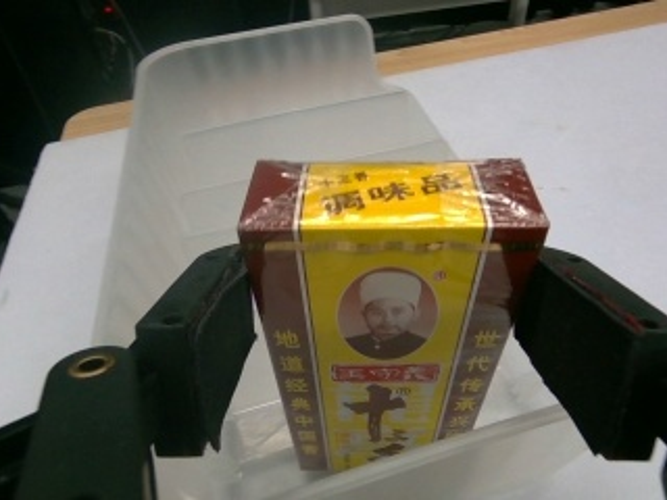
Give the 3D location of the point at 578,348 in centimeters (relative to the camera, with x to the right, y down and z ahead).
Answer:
(4.2, 1.7, 7.7)

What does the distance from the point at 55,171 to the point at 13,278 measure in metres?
0.103

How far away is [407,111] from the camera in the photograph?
0.821 ft

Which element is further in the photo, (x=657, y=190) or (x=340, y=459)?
(x=657, y=190)

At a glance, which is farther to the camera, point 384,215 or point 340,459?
point 340,459

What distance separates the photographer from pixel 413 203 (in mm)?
85

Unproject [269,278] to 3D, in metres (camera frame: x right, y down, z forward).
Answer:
(-0.012, 0.005, 0.089)

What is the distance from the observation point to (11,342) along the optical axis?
231 mm

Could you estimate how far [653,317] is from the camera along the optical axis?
0.222 feet

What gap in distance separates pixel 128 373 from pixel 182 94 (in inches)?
8.51

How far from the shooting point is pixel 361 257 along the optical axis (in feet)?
0.279

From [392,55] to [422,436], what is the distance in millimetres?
411

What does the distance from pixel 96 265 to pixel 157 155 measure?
3.89 inches

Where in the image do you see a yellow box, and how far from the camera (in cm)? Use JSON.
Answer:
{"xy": [390, 313], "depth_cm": 9.3}

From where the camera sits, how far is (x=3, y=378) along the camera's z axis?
0.711 feet

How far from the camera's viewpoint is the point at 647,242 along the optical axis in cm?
24.0

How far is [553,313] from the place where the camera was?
0.083 metres

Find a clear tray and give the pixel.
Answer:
[255,115]

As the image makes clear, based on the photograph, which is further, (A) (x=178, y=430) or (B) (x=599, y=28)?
(B) (x=599, y=28)
